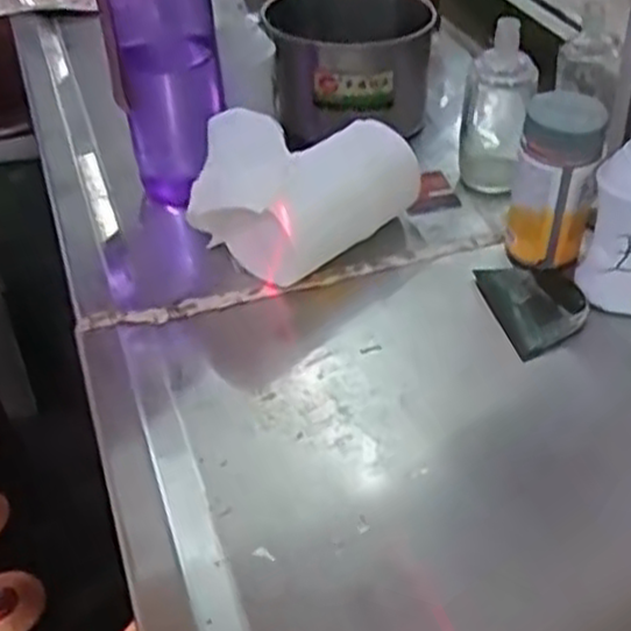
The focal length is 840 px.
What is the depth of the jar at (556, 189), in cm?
55.1
